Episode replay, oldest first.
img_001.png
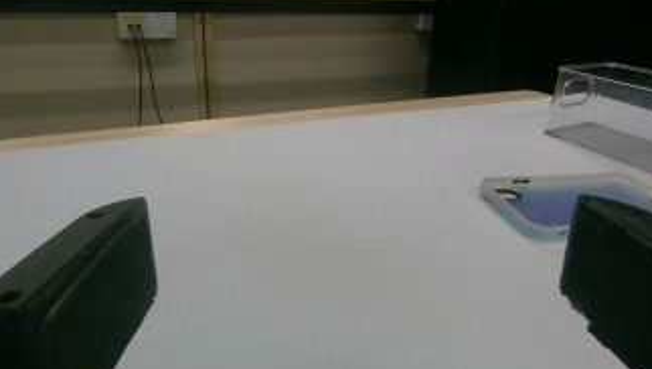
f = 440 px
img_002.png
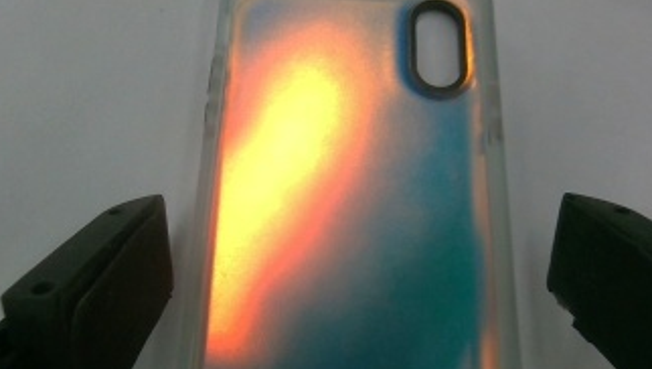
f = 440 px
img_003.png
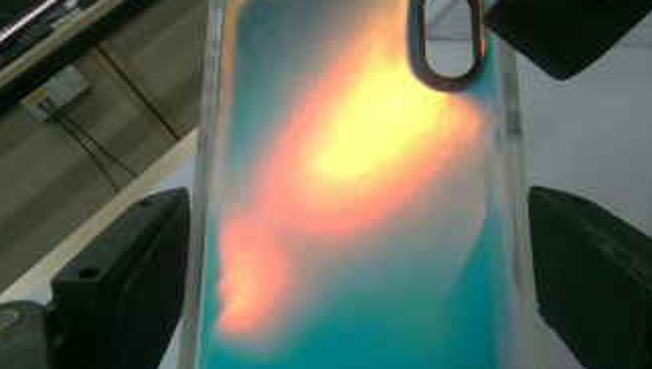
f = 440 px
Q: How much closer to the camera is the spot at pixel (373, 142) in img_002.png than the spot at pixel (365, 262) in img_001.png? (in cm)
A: 14.5
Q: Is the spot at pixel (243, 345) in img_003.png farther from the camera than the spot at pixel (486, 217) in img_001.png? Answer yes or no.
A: No
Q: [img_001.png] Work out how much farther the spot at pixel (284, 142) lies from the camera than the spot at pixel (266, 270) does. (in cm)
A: 17.2
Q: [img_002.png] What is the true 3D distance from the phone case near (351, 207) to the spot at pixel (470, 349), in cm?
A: 4.4
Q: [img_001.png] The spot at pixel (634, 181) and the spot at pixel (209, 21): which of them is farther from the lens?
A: spot at pixel (209, 21)
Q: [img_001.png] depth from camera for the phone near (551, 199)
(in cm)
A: 35.1
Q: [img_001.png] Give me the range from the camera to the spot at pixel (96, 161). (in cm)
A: 36.0
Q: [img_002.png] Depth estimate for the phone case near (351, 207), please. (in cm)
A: 11.3
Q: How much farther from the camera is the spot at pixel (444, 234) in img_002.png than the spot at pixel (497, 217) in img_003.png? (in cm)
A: 2.2
